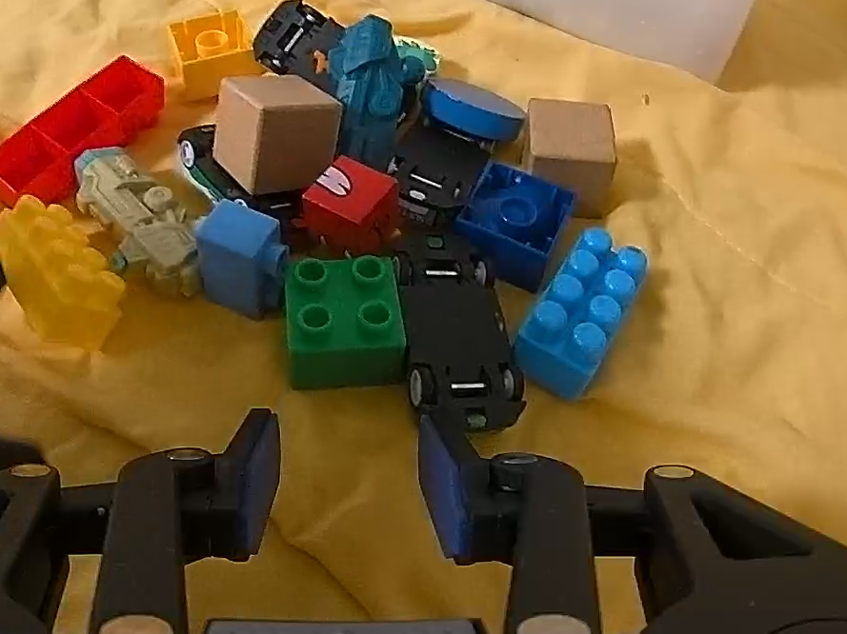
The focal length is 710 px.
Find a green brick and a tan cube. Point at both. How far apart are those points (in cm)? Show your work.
Green brick: at (345, 320), depth ≈ 18.3 cm
Tan cube: at (278, 134), depth ≈ 20.4 cm
Gap in the image plane ≈ 5.6 cm
Depth gap = 20.4 - 18.3 = 2.1 cm
Total distance = √(gap in the image plane² + depth gap²) = √(5.6² + 2.1²) = 6.0 cm
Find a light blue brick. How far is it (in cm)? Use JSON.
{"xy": [583, 310], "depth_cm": 18.9}
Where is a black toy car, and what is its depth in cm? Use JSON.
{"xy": [459, 345], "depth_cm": 18.3}
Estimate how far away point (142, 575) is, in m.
0.068
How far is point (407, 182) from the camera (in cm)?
21.5
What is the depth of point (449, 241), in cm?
20.7
